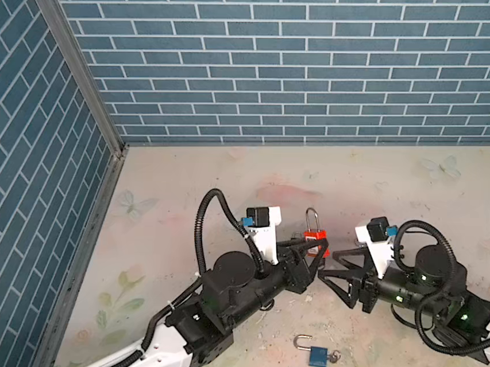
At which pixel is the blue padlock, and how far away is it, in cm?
(318, 356), 84.2 cm
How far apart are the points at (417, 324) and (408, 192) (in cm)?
54.2
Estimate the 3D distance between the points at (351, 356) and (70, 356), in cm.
56.9
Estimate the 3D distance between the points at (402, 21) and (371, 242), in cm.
57.2
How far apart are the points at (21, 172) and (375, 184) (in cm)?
81.4
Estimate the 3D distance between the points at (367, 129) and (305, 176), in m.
0.239
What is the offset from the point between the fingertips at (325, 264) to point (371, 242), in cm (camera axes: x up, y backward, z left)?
4.8, 7.5, -6.8
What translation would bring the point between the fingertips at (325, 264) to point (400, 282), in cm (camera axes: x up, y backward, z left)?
-1.6, 7.1, -11.5
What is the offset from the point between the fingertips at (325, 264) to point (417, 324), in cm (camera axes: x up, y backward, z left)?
-7.1, 10.4, -13.3
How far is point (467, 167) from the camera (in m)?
1.214
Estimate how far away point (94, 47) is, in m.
1.024
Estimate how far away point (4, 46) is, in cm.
80.5
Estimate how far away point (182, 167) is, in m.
1.195
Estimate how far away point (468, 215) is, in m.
1.085
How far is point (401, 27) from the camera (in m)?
0.988
